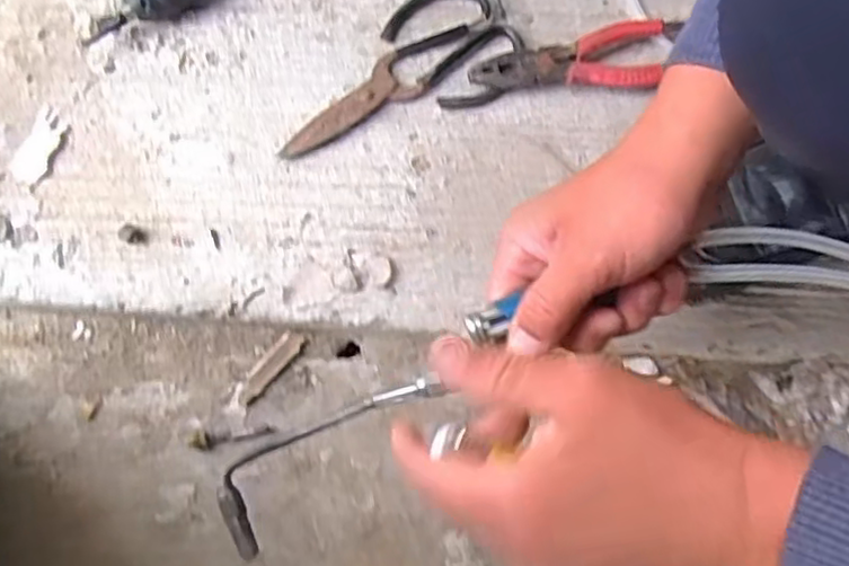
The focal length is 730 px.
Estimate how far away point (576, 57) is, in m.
0.546
